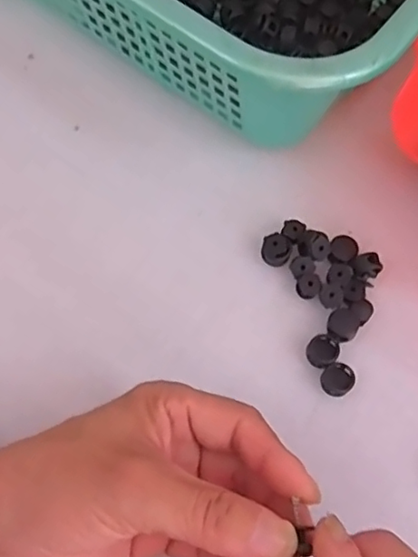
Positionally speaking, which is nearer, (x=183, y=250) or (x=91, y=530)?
(x=91, y=530)

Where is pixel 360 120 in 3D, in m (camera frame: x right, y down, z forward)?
(0.096, -0.099, 0.372)

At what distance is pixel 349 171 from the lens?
364 millimetres

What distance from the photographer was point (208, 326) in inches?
12.91

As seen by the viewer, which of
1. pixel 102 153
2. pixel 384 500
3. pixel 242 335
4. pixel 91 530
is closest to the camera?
pixel 91 530

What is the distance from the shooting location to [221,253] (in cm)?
34.3

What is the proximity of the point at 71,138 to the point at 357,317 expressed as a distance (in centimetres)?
20.8

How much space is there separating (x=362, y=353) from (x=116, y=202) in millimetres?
171

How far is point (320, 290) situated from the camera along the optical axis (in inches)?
12.93

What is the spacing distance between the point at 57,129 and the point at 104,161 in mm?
36

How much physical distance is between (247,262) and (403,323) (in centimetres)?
9.6

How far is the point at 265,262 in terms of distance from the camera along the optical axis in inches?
13.37

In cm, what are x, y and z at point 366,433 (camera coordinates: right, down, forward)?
(8.4, 8.2, 30.5)

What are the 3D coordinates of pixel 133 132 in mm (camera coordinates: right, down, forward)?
(-47, -91, 379)

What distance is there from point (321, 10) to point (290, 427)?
10.66 inches

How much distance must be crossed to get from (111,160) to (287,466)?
228 mm

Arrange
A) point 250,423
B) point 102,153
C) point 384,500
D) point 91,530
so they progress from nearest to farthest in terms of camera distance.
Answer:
1. point 91,530
2. point 250,423
3. point 384,500
4. point 102,153

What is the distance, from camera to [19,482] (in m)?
0.215

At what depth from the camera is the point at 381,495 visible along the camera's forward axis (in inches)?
11.52

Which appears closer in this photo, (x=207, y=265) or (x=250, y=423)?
(x=250, y=423)

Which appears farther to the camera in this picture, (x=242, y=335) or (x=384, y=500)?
(x=242, y=335)

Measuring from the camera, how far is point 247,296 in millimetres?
334

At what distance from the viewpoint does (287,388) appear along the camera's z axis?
315 millimetres
